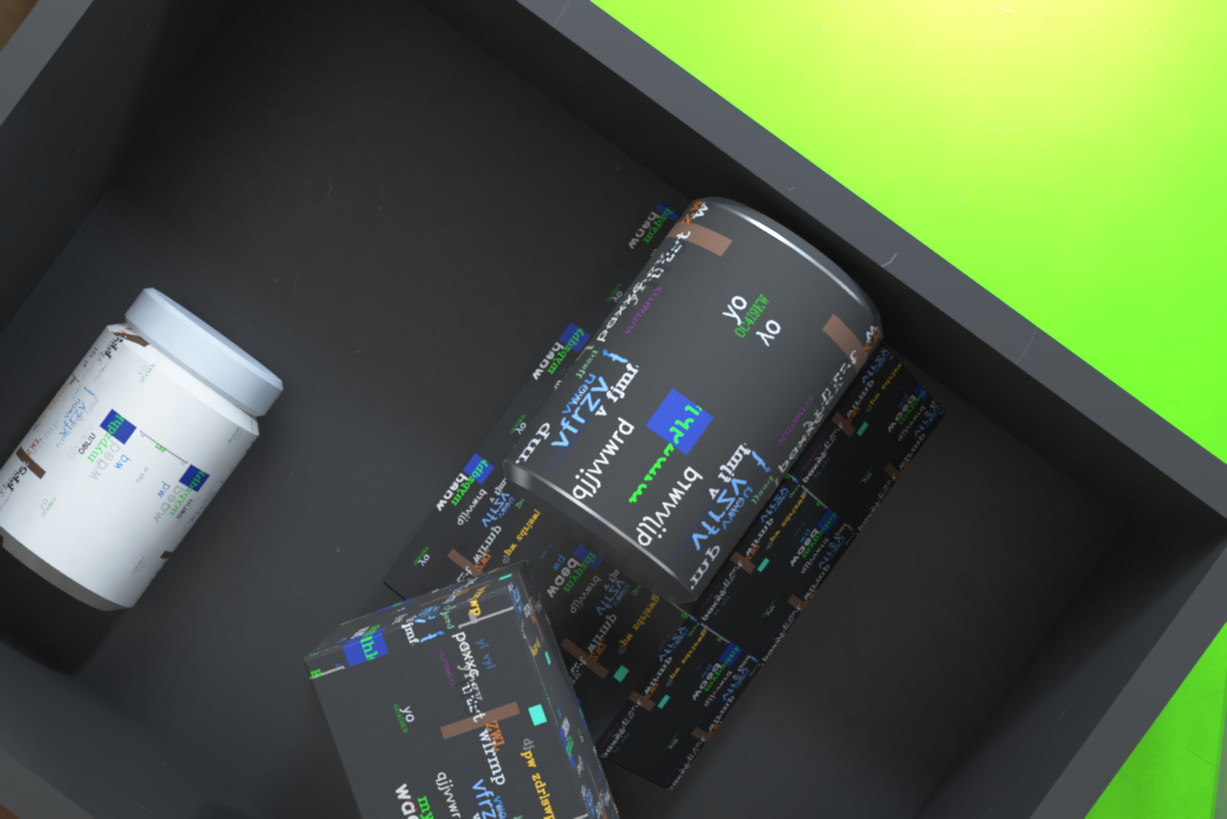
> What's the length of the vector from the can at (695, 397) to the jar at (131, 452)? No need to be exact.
22 centimeters
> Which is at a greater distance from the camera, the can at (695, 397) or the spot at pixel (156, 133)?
the spot at pixel (156, 133)
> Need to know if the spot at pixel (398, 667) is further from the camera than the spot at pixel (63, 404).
no
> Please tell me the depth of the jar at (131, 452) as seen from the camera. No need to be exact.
88 centimeters
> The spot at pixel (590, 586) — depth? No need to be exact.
85 centimeters
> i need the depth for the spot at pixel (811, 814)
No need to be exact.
94 centimeters
